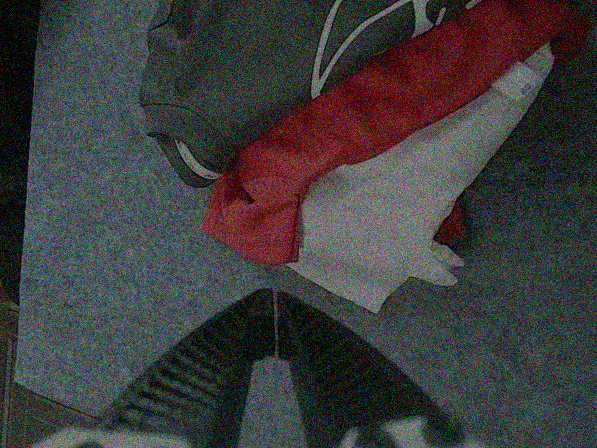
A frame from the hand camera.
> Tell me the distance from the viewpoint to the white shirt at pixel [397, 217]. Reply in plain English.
The image puts the white shirt at pixel [397, 217] at a depth of 22 cm.
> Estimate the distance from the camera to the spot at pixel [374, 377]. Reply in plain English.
The spot at pixel [374, 377] is at a depth of 9 cm.
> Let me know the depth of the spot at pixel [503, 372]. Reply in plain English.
From the viewpoint of this photo, the spot at pixel [503, 372] is 26 cm away.
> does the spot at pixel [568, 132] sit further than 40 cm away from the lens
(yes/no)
no
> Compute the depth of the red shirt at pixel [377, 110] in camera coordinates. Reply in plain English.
The z-distance from the camera to the red shirt at pixel [377, 110] is 21 cm.
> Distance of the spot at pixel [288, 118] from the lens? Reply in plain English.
The image puts the spot at pixel [288, 118] at a depth of 22 cm.
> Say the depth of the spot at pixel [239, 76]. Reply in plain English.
The range from the camera to the spot at pixel [239, 76] is 22 cm.
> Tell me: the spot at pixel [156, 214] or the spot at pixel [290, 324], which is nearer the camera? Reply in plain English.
Looking at the spot at pixel [156, 214] and the spot at pixel [290, 324], the camera sits closer to the spot at pixel [290, 324].
